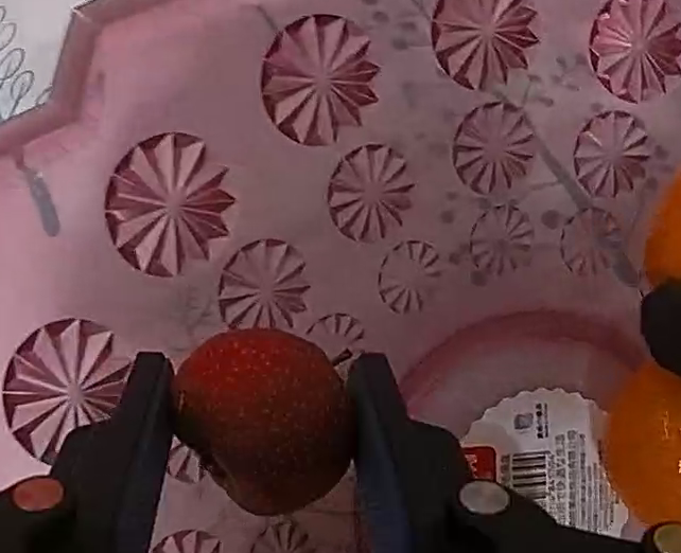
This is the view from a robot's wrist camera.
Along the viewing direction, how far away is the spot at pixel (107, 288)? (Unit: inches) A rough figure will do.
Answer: Looks like 5 in.
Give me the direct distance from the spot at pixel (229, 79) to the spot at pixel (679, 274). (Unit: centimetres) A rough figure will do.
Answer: Roughly 10 cm in a straight line.
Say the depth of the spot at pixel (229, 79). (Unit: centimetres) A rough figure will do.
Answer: Roughly 13 cm from the viewpoint.
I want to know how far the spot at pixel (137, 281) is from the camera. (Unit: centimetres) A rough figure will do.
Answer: Roughly 13 cm.
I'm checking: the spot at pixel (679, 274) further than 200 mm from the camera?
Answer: No.
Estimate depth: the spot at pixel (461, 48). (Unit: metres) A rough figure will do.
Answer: That's 0.15 m.
